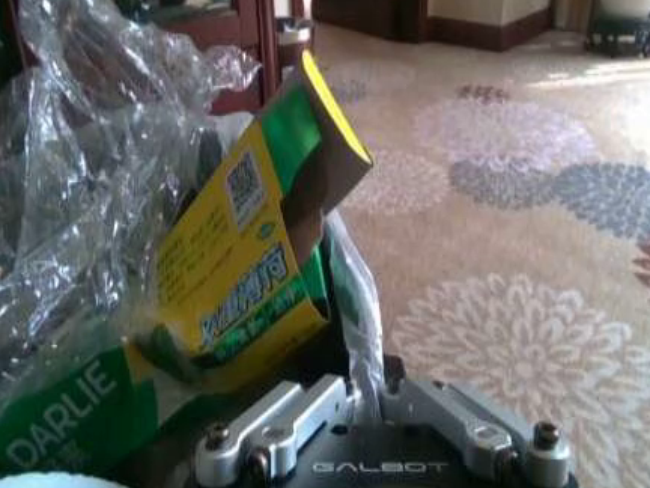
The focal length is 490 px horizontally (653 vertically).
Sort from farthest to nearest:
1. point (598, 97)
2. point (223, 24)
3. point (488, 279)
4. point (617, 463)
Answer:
point (598, 97) > point (223, 24) > point (488, 279) > point (617, 463)

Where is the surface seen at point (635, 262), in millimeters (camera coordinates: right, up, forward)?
(640, -29, 988)

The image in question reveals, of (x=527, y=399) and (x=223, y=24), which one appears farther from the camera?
(x=223, y=24)

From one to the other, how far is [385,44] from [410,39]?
0.133 metres

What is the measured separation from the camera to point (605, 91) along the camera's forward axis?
5.957 ft

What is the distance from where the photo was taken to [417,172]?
1.360 metres

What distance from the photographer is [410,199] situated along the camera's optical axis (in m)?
1.240

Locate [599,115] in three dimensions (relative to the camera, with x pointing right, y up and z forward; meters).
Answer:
(0.943, 0.331, 1.633)

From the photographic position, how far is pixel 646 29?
7.019 ft

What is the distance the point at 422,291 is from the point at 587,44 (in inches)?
76.72

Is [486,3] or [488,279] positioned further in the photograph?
[486,3]

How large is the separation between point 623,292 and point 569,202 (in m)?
0.309

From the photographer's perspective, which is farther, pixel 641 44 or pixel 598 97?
pixel 641 44

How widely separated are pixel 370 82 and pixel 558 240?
1.141m

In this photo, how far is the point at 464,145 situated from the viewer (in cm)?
147.9

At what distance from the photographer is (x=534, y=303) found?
909 millimetres

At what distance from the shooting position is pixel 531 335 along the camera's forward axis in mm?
849

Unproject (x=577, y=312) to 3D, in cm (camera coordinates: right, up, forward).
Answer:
(45.9, -9.3, 88.3)

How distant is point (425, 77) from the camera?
2.056m

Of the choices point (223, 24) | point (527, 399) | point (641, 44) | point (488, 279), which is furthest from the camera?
point (641, 44)

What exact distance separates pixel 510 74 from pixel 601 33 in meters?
0.605

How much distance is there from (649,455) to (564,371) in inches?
5.82

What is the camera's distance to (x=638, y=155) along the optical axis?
4.484ft
